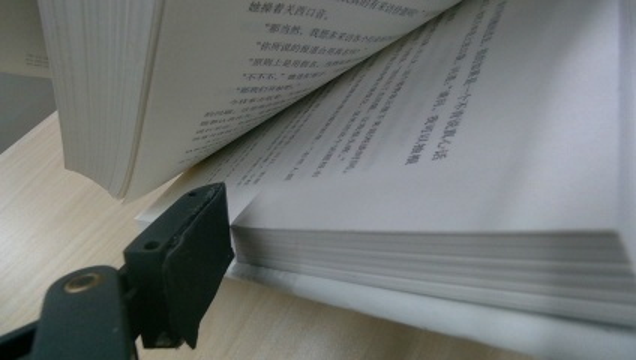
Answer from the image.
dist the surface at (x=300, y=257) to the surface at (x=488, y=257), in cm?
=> ~4.4 cm
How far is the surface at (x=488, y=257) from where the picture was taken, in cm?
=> ~5.1 cm
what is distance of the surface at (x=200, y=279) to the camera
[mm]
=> ~69 mm
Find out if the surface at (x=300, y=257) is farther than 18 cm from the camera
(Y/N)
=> N
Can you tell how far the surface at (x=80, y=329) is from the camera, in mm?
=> ~47 mm
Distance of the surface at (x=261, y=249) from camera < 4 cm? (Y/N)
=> N
